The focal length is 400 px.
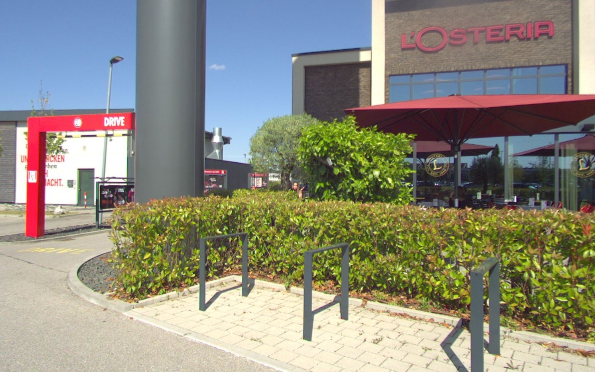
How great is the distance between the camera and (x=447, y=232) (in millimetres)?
4316

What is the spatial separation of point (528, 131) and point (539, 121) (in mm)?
1212

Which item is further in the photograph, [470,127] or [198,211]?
[470,127]

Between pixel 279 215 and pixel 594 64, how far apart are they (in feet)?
50.5

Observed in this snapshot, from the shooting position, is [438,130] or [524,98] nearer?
[524,98]

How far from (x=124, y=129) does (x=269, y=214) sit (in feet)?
19.6

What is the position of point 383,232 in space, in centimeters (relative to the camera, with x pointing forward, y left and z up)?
(502, -105, -55)

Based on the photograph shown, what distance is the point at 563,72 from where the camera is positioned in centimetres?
1605

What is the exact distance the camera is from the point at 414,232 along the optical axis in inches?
186

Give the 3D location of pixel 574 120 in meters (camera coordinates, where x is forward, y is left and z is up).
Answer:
(8.52, -5.61, 1.30)

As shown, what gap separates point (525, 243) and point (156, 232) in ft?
35.0

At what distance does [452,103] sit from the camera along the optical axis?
710cm

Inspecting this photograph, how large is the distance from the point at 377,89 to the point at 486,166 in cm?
794

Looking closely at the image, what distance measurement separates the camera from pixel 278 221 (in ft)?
18.0

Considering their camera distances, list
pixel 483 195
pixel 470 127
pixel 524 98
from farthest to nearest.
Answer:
pixel 483 195
pixel 470 127
pixel 524 98

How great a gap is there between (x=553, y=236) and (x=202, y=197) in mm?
4218

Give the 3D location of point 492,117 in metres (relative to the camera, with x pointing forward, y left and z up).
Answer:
(9.87, -4.63, 1.60)

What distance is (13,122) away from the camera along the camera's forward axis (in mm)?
25267

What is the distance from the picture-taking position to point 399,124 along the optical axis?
10377 mm

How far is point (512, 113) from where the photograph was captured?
9228 mm

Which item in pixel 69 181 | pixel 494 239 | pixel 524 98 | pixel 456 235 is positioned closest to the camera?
pixel 494 239

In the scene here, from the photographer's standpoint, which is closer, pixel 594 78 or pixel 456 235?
pixel 456 235

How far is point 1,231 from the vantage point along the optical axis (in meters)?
12.9
